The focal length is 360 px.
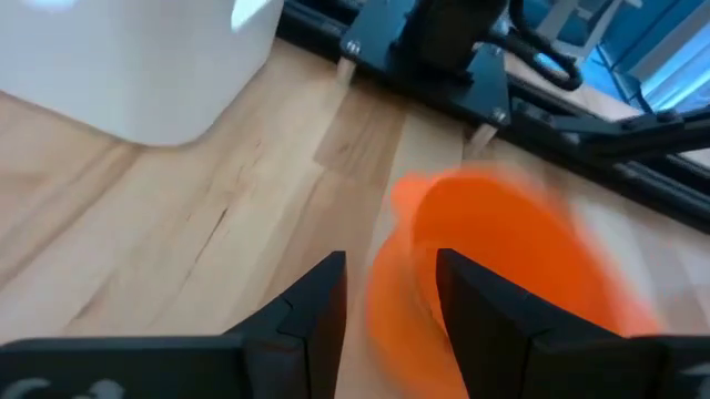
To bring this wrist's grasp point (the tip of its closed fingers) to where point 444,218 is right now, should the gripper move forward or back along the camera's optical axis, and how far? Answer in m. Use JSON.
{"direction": "forward", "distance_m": 0.050}

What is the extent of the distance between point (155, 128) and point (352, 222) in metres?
0.104

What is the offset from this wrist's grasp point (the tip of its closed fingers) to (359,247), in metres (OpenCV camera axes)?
(-0.009, 0.003, 0.067)

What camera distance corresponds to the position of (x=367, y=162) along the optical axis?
0.218 metres

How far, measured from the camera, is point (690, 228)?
0.979 ft

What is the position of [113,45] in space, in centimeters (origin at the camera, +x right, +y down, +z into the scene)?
(-9.2, -5.9, 13.4)

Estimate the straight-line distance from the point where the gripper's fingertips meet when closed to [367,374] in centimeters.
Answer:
5.7

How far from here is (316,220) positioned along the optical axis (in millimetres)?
178

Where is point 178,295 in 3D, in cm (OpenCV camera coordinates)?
(-6.8, 3.5, 13.5)

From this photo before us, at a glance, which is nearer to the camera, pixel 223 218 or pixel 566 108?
pixel 223 218

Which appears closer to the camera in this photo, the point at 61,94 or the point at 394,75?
the point at 61,94

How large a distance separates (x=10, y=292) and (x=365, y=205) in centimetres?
14.4

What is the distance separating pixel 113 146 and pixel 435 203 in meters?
0.149

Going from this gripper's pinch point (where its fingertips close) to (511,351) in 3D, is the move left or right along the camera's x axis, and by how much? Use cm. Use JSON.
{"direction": "right", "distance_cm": 1.7}

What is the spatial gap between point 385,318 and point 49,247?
0.422ft

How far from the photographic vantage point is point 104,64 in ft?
0.465

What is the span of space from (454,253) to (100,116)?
0.169 meters

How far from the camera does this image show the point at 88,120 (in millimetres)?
167

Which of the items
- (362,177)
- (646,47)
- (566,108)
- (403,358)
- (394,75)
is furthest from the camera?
(646,47)

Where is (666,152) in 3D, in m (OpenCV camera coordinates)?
(0.208, -0.034, 0.240)

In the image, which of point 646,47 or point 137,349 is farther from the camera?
point 646,47

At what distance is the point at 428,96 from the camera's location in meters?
0.238

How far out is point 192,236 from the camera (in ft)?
0.495

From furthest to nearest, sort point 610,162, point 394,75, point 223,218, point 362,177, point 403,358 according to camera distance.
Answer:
point 610,162
point 394,75
point 362,177
point 223,218
point 403,358

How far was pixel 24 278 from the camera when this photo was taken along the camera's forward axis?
0.398 feet

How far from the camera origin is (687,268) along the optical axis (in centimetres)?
26.2

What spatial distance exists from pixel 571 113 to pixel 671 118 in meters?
0.074
